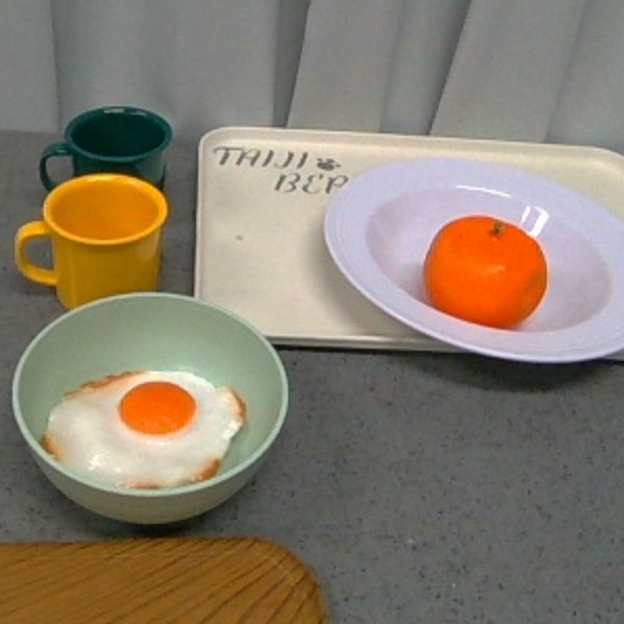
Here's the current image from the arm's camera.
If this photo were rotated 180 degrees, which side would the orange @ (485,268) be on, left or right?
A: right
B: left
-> B
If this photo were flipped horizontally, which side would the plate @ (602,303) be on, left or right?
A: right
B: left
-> B
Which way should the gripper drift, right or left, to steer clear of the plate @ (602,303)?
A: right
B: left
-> B
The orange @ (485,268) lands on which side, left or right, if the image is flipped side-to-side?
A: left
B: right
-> A
